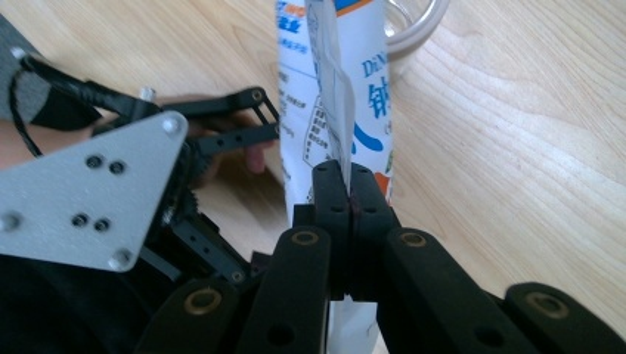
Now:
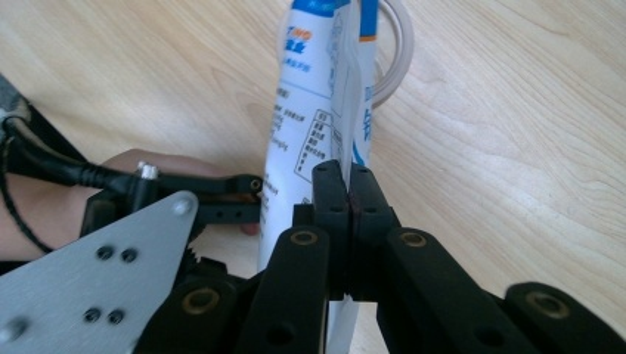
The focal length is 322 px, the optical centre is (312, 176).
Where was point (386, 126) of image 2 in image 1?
[415, 83]
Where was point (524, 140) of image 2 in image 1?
[570, 97]
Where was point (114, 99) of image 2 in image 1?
[135, 61]
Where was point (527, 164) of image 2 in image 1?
[572, 123]
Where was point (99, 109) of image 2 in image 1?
[121, 72]
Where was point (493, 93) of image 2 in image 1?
[536, 46]
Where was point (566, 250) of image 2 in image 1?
[613, 216]
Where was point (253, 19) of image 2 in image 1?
out of view
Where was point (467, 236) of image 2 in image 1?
[502, 201]
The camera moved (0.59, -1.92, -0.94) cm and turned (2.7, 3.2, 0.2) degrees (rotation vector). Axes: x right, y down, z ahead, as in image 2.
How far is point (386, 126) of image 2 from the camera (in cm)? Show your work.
Match in image 1: (415, 83)
Lens distortion: small
Corrected for the turn = (415, 83) rotated by (-2.7, -3.2, -0.2) degrees = (394, 100)
Shift in y = 100 - 126 = -26 px
Pixels from centre = 100 - 176 = -76 px
Depth = (focal length * move down - pixels from centre * move ahead) / shift = (322 * (-1.92) - (-76) * (-0.94)) / (-26) = (-618.24 - 71.44) / (-26) = -689.68 / (-26) = 26.5 cm
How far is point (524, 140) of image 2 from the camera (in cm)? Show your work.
Match in image 1: (570, 97)
Lens distortion: small
Corrected for the turn = (570, 97) rotated by (-2.7, -3.2, -0.2) degrees = (539, 115)
Shift in y = 115 - 140 = -25 px
Pixels from centre = 115 - 176 = -61 px
Depth = (focal length * move down - pixels from centre * move ahead) / shift = (322 * (-1.92) - (-61) * (-0.94)) / (-25) = (-618.24 - 57.34) / (-25) = -675.58 / (-25) = 27.0 cm
